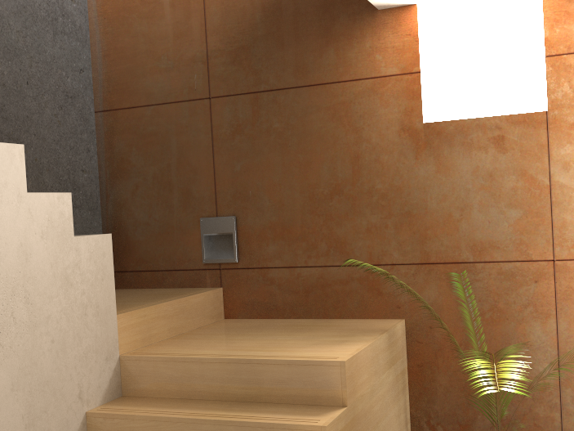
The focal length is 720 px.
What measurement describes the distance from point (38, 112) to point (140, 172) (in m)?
0.66

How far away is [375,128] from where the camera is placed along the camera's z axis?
376 centimetres

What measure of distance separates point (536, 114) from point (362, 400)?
1.60 meters

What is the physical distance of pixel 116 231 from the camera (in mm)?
4400

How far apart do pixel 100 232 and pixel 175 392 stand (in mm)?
1611

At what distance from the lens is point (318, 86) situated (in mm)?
3875

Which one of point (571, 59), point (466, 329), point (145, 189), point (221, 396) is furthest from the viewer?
point (145, 189)

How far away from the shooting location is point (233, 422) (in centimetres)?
272

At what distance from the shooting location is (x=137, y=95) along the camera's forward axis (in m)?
4.31

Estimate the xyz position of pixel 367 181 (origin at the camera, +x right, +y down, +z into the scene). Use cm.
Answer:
(42, -18, 379)

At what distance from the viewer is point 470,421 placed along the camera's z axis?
3.61 m

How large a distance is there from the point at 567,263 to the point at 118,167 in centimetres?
259

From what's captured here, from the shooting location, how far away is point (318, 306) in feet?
12.8

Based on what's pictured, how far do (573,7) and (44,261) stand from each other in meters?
2.61

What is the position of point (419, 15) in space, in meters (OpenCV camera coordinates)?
(0.68, -1.02, 3.70)

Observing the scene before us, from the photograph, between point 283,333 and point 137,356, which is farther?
point 283,333

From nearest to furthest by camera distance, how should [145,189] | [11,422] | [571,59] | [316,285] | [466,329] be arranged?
[11,422]
[571,59]
[466,329]
[316,285]
[145,189]

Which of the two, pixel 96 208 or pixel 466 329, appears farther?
pixel 96 208

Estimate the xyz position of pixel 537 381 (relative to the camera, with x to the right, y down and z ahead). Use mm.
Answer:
(1221, 807, 3484)

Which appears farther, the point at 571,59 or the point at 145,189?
the point at 145,189

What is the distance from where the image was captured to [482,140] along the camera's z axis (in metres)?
3.55

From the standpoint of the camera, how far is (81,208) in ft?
14.0

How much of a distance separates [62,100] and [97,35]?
51 centimetres
